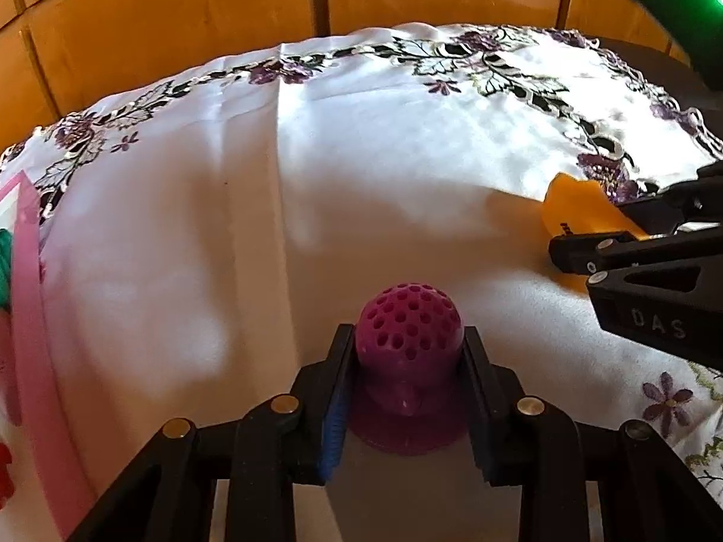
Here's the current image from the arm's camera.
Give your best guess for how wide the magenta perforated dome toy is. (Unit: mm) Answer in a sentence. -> The magenta perforated dome toy is roughly 26mm across.
